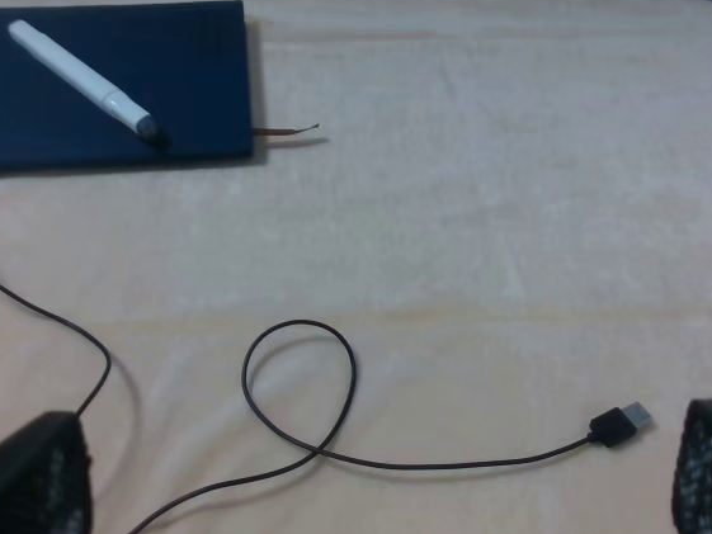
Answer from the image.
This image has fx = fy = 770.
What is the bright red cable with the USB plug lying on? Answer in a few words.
The cable is black, not red; it's on a pale surface

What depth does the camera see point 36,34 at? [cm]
53.6 cm

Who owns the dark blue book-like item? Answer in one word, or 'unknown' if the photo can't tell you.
Unknown

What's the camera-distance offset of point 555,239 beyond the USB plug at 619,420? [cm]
8.9 cm

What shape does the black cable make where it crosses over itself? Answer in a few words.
A rounded teardrop loop

